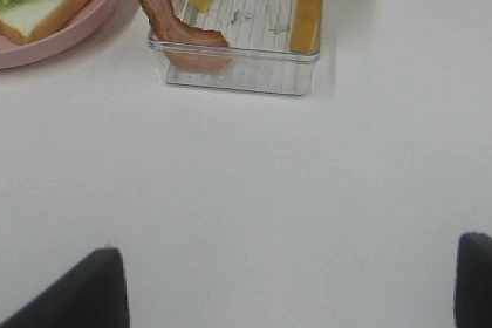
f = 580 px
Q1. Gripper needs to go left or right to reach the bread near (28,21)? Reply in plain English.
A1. Left, as far as I can tell.

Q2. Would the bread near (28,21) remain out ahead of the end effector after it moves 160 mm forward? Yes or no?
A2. Yes.

